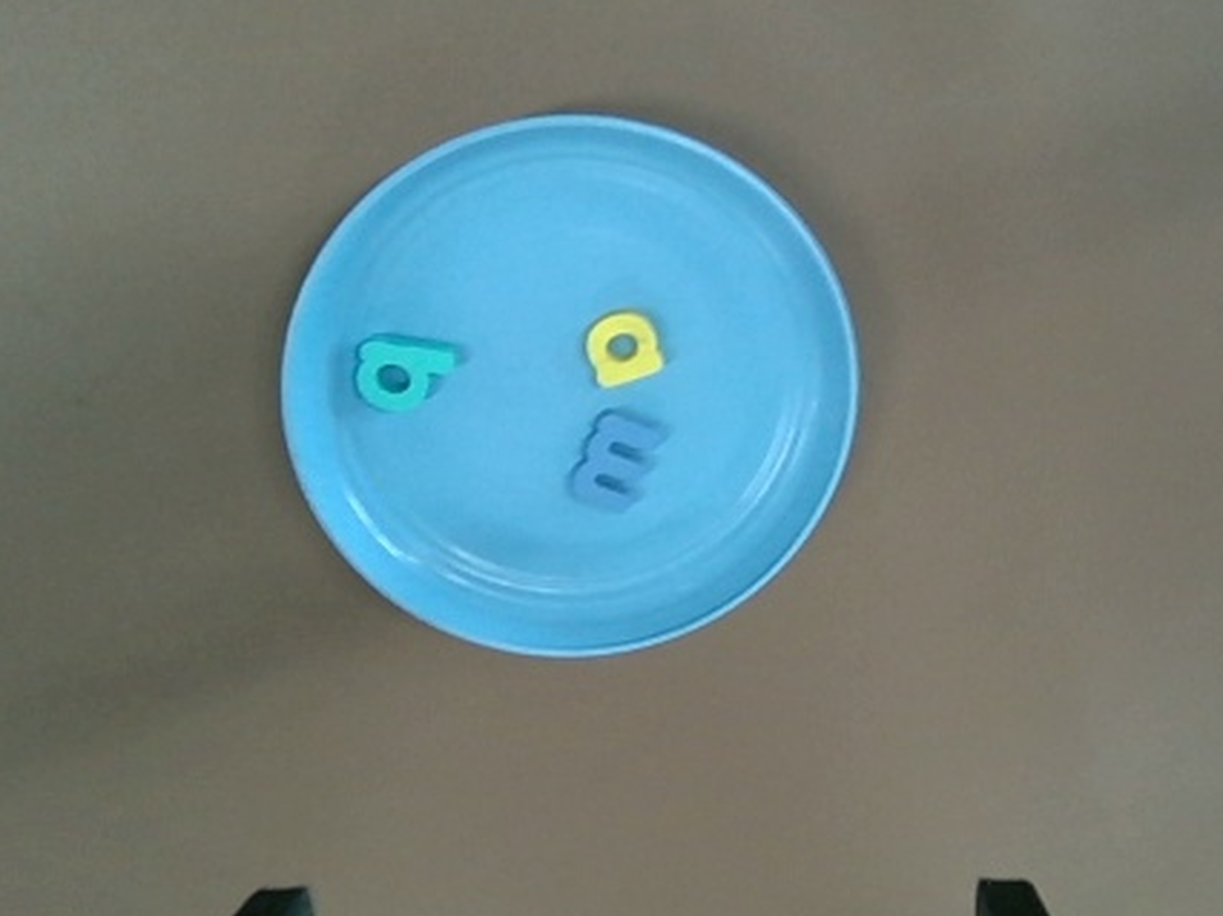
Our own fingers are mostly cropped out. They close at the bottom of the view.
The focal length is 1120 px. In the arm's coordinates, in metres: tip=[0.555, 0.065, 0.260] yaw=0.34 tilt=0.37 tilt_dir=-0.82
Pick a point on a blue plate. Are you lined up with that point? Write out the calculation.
Blue plate: at (575, 357)
Going straight down, the gripper lands at: (576, 360)
Gap right in the image ~ -0.001 m
Gap up in the image ~ 0.001 m
Image right, in the arm's axes = (cos(yaw), sin(yaw)) = (cos(0.34), sin(0.34)) = (0.943, 0.333)
Image up, in the arm's axes = (-sin(yaw), cos(yaw)) = (-0.333, 0.943)
Move = gap right * image right + gap up * image up = -0.001 * (0.943, 0.333) + 0.001 * (-0.333, 0.943) = (-0.001, 0.001) m
New position = tip + move = (0.555, 0.065) + (-0.001, 0.001) = (0.554, 0.066) m
Distance to move = sqrt((-0.001)**2 + 0.001**2) = 0.001 m
Lined up (within 0.02 m)? 0.001 < 0.02, so yes
